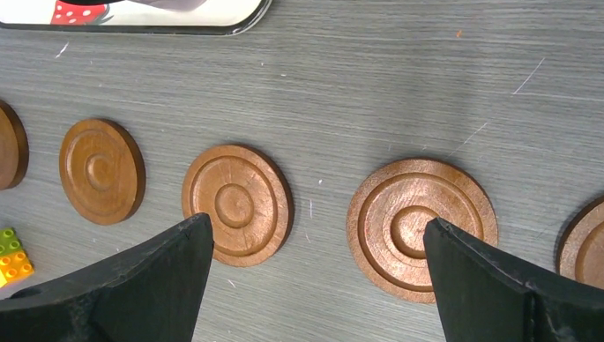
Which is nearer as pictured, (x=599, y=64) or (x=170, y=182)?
(x=599, y=64)

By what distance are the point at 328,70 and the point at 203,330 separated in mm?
283

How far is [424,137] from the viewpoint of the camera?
0.900 ft

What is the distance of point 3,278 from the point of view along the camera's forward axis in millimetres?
457

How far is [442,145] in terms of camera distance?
0.270 metres

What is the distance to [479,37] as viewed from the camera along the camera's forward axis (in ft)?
0.821

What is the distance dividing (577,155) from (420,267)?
0.427 feet

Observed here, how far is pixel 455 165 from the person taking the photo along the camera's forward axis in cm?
26.8

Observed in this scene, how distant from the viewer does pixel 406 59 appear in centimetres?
27.1

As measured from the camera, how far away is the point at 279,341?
1.154 feet

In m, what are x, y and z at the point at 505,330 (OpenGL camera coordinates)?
(0.045, -0.035, -0.080)

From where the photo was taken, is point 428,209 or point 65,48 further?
point 65,48

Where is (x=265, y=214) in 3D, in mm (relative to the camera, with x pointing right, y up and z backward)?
(-30, -37, -327)

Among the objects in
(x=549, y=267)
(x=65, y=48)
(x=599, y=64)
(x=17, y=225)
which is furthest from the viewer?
(x=17, y=225)

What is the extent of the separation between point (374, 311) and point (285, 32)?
0.781 feet

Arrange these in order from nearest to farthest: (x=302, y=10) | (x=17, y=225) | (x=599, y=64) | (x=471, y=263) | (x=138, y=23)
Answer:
(x=471, y=263), (x=599, y=64), (x=302, y=10), (x=138, y=23), (x=17, y=225)

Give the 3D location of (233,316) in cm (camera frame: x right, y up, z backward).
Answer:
(-6.6, -14.1, -36.9)

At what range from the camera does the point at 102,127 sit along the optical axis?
38.6 centimetres

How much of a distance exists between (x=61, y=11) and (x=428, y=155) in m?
0.381

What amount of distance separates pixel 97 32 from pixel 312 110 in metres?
0.234

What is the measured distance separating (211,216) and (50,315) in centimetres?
29.1

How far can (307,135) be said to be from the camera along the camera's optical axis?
0.312 meters

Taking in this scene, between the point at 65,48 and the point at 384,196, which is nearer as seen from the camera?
the point at 384,196
